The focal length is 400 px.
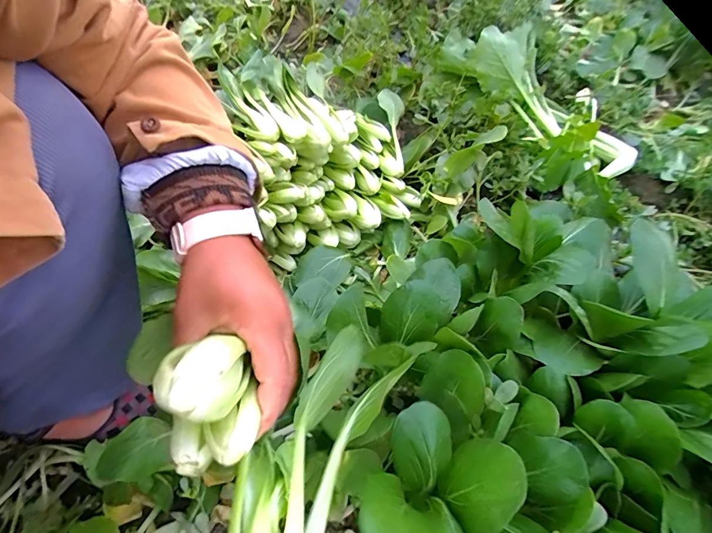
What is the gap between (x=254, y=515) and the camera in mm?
244

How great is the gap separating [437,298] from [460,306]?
0.091 m

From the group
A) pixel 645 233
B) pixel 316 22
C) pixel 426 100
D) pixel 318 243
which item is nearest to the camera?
pixel 645 233

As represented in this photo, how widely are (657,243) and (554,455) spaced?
0.824ft

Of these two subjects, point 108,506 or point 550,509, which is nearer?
point 550,509

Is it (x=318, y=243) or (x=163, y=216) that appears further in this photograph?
(x=318, y=243)

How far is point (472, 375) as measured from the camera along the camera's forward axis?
1.268 ft

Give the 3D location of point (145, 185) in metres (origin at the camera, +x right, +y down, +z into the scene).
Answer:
(-0.158, -0.061, 0.302)

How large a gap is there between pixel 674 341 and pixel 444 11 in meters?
1.090

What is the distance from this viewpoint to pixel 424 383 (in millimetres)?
424

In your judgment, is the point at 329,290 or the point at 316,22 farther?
the point at 316,22

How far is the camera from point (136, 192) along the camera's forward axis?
0.304 meters

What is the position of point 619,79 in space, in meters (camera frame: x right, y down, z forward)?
(0.608, -0.432, 0.926)

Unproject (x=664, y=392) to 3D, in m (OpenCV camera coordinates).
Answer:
(0.306, 0.126, 0.399)

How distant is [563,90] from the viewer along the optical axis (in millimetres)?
788

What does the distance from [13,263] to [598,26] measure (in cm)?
121.9

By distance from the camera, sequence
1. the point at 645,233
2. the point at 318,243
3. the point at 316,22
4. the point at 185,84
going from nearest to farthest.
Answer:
the point at 185,84
the point at 645,233
the point at 318,243
the point at 316,22

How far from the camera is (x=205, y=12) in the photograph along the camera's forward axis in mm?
1047

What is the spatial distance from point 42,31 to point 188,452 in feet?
0.807

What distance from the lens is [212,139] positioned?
0.985 feet

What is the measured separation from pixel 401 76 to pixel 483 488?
73.2 cm

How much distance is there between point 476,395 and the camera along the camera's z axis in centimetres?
38.0

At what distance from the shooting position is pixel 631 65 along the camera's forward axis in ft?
3.066
